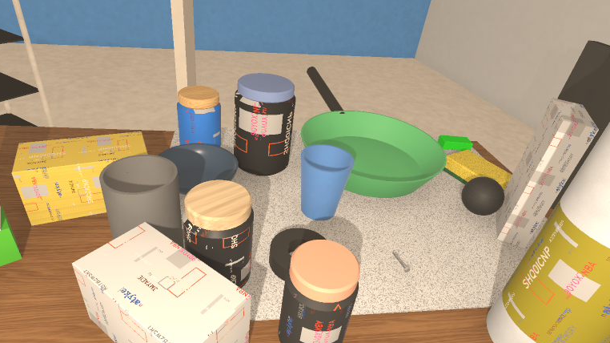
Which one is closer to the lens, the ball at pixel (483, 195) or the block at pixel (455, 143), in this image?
I'd say the ball.
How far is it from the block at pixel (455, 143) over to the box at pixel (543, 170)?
That's roughly 10.9 in.
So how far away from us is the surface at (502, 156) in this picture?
93.7 in or so.
